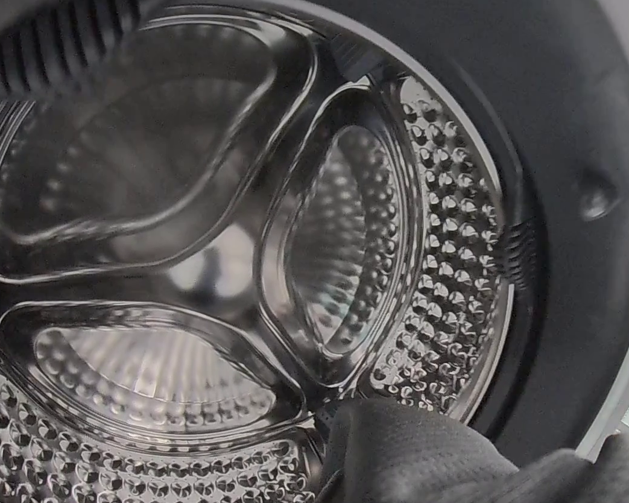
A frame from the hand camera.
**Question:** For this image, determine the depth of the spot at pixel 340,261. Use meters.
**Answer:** 0.380 meters.

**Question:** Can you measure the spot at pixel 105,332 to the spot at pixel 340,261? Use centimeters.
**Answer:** 27.3 centimeters.

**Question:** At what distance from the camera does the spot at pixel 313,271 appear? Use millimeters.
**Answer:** 365 millimeters.

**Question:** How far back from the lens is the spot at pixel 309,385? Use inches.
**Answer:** 14.8 inches.

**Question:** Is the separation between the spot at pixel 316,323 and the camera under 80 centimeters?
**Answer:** Yes.

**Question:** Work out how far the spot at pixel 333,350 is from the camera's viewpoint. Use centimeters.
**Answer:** 39.1 centimeters.

